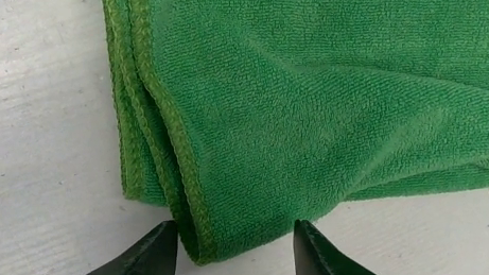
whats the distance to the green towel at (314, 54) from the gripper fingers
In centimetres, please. 7.1 cm.
